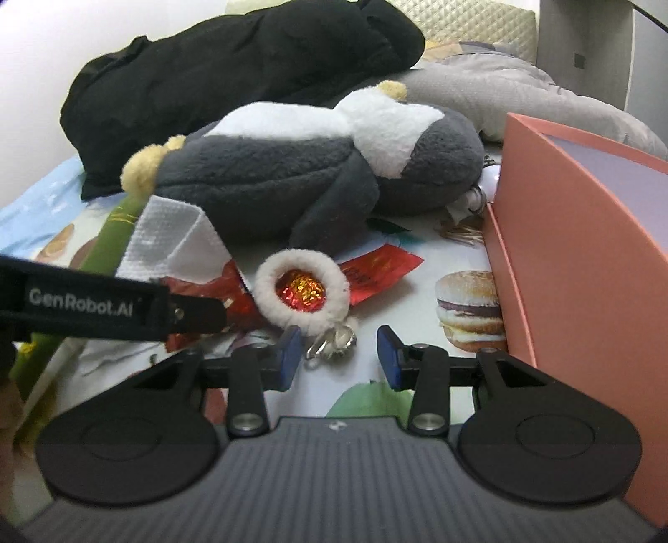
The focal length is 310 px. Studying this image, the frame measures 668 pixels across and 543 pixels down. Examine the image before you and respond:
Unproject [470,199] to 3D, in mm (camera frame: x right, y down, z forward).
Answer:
(122, -56, 269)

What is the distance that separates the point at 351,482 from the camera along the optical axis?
0.041m

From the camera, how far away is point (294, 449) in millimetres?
48

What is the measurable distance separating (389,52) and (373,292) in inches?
13.14

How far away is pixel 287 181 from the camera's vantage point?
205 mm

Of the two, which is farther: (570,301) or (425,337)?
(425,337)

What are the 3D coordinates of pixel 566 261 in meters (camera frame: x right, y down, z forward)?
(0.104, 0.001, 0.115)

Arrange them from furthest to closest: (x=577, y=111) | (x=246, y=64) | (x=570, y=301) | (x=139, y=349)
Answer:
(x=577, y=111) > (x=246, y=64) > (x=139, y=349) > (x=570, y=301)

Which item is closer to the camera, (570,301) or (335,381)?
(570,301)

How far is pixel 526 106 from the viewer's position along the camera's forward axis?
0.393m

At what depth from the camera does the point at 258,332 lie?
0.625ft

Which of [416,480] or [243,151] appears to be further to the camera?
[243,151]

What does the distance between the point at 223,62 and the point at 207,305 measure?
15.25 inches

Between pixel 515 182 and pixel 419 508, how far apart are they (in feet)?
0.717

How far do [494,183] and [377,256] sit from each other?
0.467 feet

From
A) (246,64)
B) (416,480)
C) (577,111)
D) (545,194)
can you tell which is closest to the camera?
(416,480)

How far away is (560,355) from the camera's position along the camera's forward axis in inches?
4.21

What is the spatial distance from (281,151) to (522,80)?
73.6 cm

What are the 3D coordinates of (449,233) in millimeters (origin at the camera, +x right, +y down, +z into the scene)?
(102, -23, 277)

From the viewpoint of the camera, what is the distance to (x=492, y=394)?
0.205 ft

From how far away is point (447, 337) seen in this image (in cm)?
18.6

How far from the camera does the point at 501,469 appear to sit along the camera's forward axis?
0.039m

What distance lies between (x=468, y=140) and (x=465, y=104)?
0.708ft
